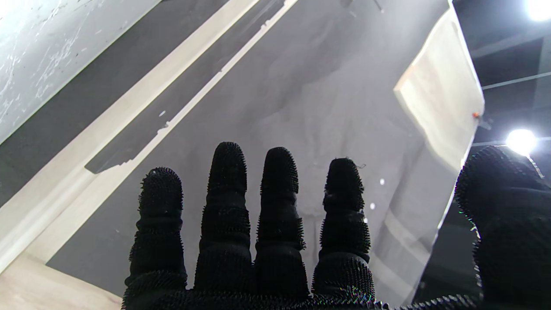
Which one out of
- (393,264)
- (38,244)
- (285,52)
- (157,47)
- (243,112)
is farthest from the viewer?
(393,264)

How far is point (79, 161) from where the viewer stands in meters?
0.38

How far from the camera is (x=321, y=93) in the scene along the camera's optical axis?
2.162 feet

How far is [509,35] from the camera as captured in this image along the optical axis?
2695mm

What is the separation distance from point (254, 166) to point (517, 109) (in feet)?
11.62

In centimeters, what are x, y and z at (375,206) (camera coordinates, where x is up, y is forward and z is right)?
(-16.8, 77.6, 32.6)

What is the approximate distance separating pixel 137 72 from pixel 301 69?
0.38 metres

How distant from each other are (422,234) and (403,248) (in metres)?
0.13

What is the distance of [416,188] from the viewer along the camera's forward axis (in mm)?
892

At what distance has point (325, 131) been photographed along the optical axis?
0.67 m

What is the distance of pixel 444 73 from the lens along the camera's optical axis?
993mm

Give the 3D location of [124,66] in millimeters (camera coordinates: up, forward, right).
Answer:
(155, 415, -266)

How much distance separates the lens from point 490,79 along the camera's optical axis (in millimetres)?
2900

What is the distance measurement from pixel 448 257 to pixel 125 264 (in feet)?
6.14

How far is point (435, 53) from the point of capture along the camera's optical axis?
0.96 m

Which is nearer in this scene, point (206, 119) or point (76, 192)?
point (76, 192)

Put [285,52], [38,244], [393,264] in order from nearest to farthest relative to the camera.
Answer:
[38,244], [285,52], [393,264]

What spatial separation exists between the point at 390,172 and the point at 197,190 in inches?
25.32

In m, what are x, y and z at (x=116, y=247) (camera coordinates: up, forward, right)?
(-0.162, 0.412, -0.281)

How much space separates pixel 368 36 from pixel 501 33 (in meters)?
3.24

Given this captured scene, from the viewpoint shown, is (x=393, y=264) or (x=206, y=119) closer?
(x=206, y=119)

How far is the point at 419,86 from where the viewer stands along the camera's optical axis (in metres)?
0.90

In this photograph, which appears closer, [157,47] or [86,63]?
[86,63]
